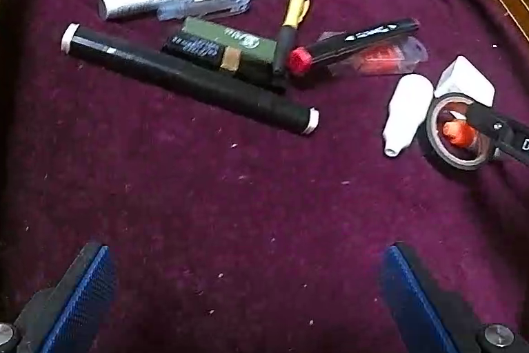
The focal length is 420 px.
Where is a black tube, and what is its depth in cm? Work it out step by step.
Location: (113, 52)
Edges: (62, 36), (317, 123)
Size in the image = sqrt((317 - 62)^2 + (123 - 36)^2) = 269 px
True size ≈ 14.4 cm
Distance = focal length * true size / size in the image = 420 * 14.4 / 269 = 22.5 cm
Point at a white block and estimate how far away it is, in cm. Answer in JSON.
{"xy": [462, 78], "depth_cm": 30.6}
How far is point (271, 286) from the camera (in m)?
0.18
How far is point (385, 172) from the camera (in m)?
0.25
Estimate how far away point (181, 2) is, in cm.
24.7
